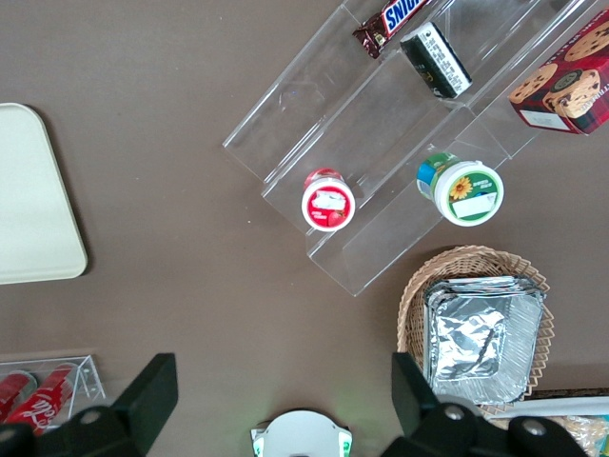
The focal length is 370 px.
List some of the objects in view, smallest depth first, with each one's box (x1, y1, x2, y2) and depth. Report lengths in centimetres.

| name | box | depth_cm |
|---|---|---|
| red cookie box | [509, 10, 609, 134] | 28.4 |
| chocolate bar | [401, 23, 472, 98] | 35.2 |
| white and red cup | [302, 169, 356, 232] | 37.3 |
| chocolate bar | [353, 0, 429, 59] | 43.8 |
| clear plastic bin | [224, 0, 384, 181] | 48.9 |
| red soda can | [6, 363, 78, 435] | 55.1 |
| wicker basket | [398, 246, 554, 413] | 56.2 |
| white plastic tray | [0, 103, 87, 284] | 56.9 |
| clear plastic stepped rack | [0, 355, 106, 429] | 64.9 |

